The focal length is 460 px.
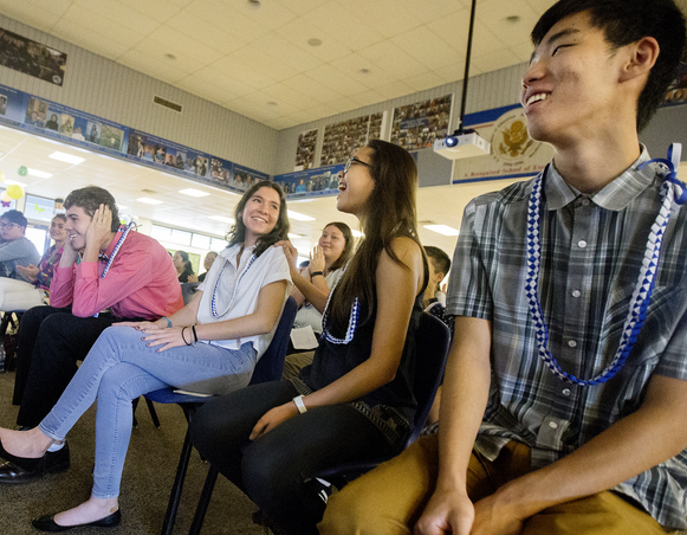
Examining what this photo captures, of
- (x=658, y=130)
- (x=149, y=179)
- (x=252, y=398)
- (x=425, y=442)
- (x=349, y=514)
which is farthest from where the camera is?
(x=149, y=179)

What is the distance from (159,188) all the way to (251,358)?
9107mm

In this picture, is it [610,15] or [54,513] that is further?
[54,513]

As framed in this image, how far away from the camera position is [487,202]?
3.29 ft

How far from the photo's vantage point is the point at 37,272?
4081mm

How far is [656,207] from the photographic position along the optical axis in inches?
31.8

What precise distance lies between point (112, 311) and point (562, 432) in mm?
2224

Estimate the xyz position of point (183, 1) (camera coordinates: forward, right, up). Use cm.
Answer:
(525, -182, 303)

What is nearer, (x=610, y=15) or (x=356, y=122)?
(x=610, y=15)

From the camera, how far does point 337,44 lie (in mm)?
5723

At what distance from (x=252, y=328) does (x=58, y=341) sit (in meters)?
0.97

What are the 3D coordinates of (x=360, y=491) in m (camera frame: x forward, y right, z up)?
(0.78, 0.03, -0.38)

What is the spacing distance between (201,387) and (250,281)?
467 mm

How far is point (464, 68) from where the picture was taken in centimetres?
595

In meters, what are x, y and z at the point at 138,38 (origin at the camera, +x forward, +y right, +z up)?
(6.27, -2.80, 3.13)

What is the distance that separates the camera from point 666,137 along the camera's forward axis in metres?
4.58

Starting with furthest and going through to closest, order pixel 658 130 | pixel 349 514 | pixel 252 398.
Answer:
pixel 658 130, pixel 252 398, pixel 349 514

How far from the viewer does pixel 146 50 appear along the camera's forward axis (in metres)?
6.56

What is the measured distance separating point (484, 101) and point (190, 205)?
25.9 feet

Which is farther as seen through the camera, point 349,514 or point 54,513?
point 54,513

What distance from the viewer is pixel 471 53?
18.5 feet

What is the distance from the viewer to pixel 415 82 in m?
6.44

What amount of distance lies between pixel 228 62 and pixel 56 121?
8.51ft
